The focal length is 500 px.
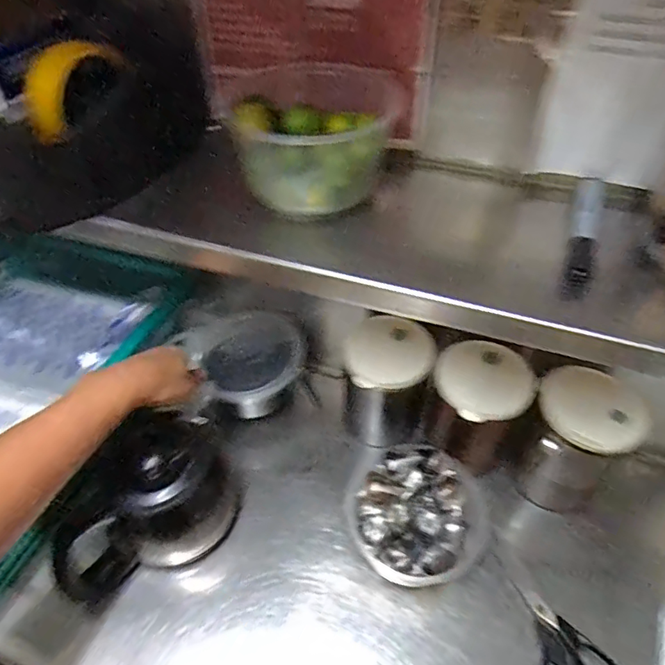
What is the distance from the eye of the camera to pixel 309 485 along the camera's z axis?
2.026ft

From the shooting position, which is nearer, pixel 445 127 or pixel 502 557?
pixel 445 127

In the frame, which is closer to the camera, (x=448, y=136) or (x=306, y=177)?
(x=306, y=177)

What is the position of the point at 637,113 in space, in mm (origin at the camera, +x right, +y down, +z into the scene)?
(229, -164, 379)

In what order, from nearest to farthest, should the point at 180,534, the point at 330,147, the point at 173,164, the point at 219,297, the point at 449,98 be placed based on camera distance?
1. the point at 330,147
2. the point at 449,98
3. the point at 173,164
4. the point at 180,534
5. the point at 219,297

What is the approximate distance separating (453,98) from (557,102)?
3.21 inches

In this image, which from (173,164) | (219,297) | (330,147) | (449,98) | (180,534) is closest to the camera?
(330,147)

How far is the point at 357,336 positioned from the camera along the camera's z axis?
605 millimetres

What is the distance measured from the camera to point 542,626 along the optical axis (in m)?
0.494

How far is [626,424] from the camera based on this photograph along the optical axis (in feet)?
1.624

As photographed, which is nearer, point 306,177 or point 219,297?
point 306,177

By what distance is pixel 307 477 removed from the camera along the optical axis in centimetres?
62.5

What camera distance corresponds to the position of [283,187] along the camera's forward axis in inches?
15.52

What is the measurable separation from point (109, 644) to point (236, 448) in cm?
23.9

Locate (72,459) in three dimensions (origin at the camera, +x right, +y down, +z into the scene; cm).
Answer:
(-19.8, 9.7, 38.5)

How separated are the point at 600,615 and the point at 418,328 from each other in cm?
34.0

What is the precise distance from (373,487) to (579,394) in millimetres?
233

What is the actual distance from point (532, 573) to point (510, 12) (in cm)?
51.6

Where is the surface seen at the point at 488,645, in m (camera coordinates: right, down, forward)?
(0.152, 0.305, 0.492)

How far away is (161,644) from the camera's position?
49.3 centimetres

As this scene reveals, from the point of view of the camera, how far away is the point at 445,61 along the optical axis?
406 mm

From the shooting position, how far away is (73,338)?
0.663 meters

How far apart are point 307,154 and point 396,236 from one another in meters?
0.162
